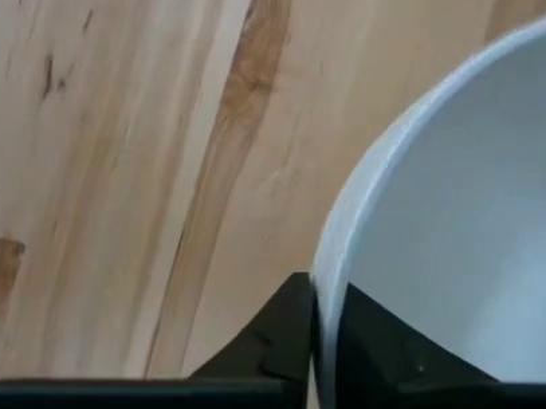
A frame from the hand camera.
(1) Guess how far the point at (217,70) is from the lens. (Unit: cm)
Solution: 14.5 centimetres.
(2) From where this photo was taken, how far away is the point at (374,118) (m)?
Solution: 0.164 metres.
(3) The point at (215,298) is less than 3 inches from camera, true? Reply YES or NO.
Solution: NO.
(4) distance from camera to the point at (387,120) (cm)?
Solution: 16.6 centimetres.
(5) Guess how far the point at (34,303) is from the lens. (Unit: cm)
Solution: 13.2 centimetres.
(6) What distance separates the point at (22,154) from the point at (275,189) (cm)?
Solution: 7.9 centimetres.
